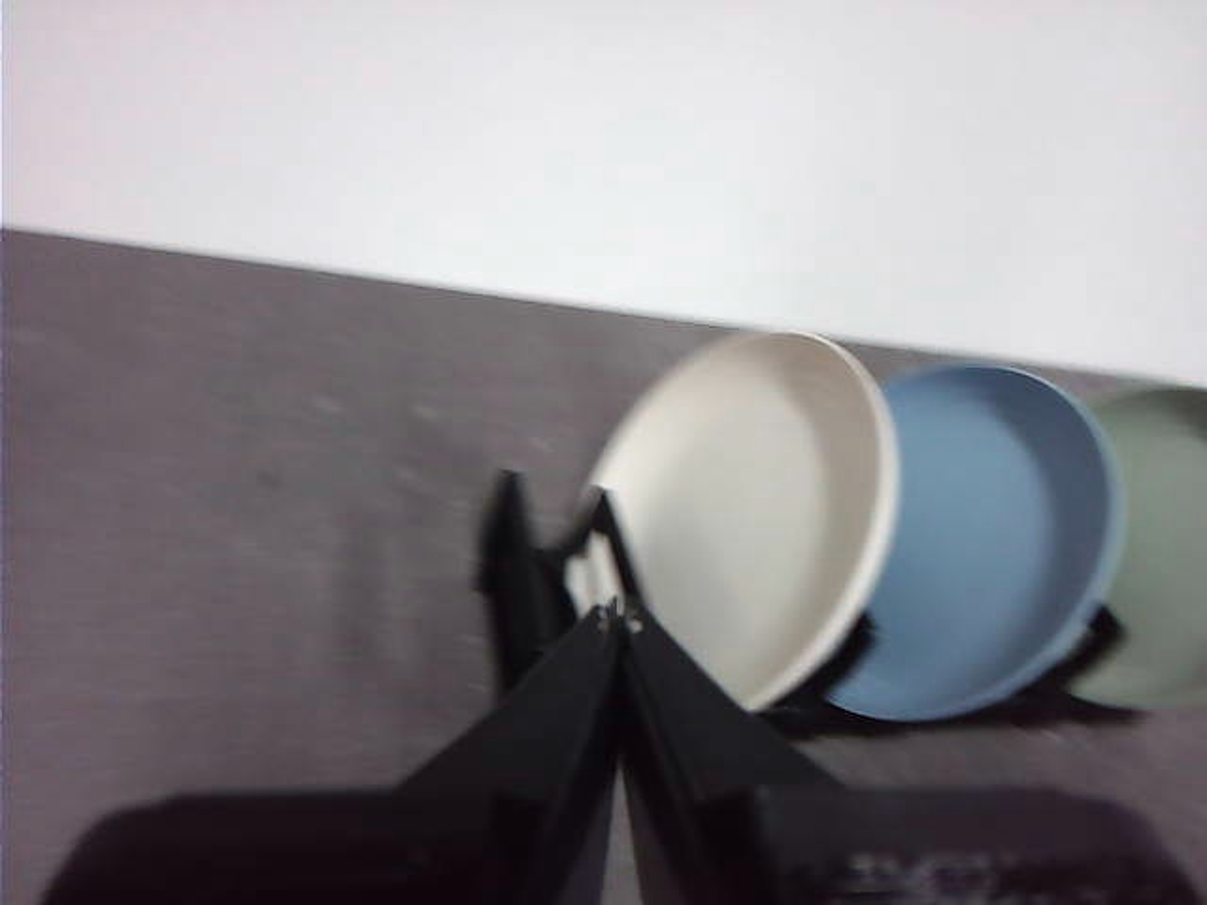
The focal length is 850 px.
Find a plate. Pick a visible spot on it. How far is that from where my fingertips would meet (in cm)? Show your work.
Where the fingertips would meet: at (617, 626), depth ≈ 13.3 cm
Plate: at (1004, 557), depth ≈ 44.1 cm
Forward = object depth - fingertip depth = 44.1 - 13.3 = 30.8 cm
Right of the fingertips ≈ 19.8 cm
Down from the fingertips ≈ 2.6 cm
Total distance = sqrt(forward^2 + right^2 + down^2) = sqrt(30.8^2 + 19.8^2 + 2.6^2) = 36.7 cm
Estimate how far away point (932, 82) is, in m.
0.742
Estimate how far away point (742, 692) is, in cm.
36.9
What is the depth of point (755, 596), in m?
0.407
